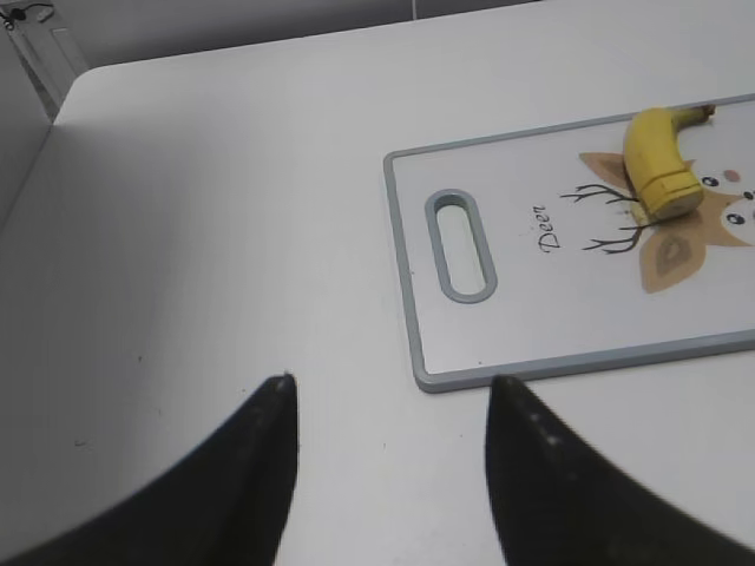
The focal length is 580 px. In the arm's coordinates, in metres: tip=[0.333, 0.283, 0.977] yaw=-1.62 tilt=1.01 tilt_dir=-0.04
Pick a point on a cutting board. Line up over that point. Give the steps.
Cutting board: at (583, 289)
Where the gripper would land: below the image
Gap right in the image ≈ 0.130 m
Gap up in the image ≈ 0.181 m
Image right, in the arm's axes = (cos(yaw), sin(yaw)) = (cos(-1.62), sin(-1.62)) = (-0.049, -0.999)
Image up, in the arm's axes = (-sin(yaw), cos(yaw)) = (0.999, -0.049)
Move = gap right × image right + gap up × image up = 0.130 × (-0.049, -0.999) + 0.181 × (0.999, -0.049) = (0.174, -0.139) m
Target = tip + move = (0.333, 0.283) + (0.174, -0.139) = (0.507, 0.144) m
Distance to move = √(0.174² + (-0.139)²) = 0.223 m
Lined up before moving (within 0.02 m)? 0.223 ≥ 0.02, so no
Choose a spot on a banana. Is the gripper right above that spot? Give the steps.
Banana: at (669, 191)
Where the gripper would land: below the image
Gap right in the image ≈ 0.191 m
Gap up in the image ≈ 0.240 m
Image right, in the arm's axes = (cos(yaw), sin(yaw)) = (cos(-1.62), sin(-1.62)) = (-0.049, -0.999)
Image up, in the arm's axes = (-sin(yaw), cos(yaw)) = (0.999, -0.049)
Move = gap right × image right + gap up × image up = 0.191 × (-0.049, -0.999) + 0.240 × (0.999, -0.049) = (0.230, -0.203) m
Target = tip + move = (0.333, 0.283) + (0.230, -0.203) = (0.563, 0.080) m
Distance to move = √(0.230² + (-0.203)²) = 0.307 m
Lined up (within 0.02 m)? 0.307 ≥ 0.02, so no
